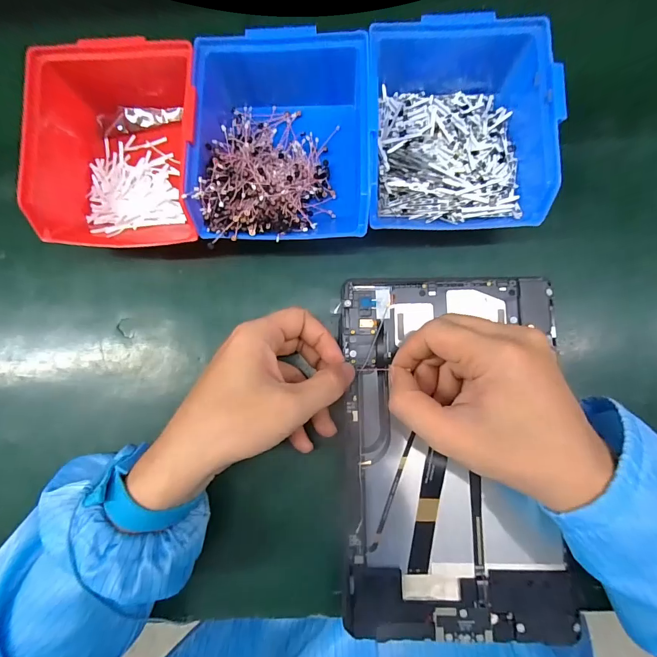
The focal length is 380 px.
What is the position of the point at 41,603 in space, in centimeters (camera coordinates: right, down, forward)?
(-16.5, 15.9, 21.6)

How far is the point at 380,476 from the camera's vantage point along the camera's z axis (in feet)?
0.87

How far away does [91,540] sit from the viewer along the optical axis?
20.2 centimetres

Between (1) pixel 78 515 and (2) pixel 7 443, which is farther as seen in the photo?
(2) pixel 7 443

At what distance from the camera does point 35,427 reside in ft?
0.98

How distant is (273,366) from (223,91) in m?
0.23

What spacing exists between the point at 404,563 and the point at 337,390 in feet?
0.43

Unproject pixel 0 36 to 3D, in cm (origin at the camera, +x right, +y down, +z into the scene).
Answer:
(-72.2, -64.4, 82.8)

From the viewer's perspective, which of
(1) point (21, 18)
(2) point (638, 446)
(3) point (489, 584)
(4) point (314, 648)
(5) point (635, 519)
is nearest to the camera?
(5) point (635, 519)

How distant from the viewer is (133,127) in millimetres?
316

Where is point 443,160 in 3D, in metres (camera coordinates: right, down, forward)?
(0.089, -0.130, 0.292)

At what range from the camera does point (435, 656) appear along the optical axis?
0.29 meters

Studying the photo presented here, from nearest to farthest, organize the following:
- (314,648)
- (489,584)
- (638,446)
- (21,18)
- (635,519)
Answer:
(635,519) → (638,446) → (489,584) → (314,648) → (21,18)

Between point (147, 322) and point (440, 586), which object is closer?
point (440, 586)

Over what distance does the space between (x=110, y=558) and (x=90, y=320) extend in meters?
0.19

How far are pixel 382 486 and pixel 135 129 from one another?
13.64 inches

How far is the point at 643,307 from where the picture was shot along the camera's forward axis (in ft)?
0.94

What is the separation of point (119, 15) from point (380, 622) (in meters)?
1.41

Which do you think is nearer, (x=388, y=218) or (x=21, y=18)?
(x=388, y=218)

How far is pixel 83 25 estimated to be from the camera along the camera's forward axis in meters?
0.96

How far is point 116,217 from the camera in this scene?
305 mm

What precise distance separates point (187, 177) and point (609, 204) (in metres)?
0.32

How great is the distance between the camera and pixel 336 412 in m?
0.27
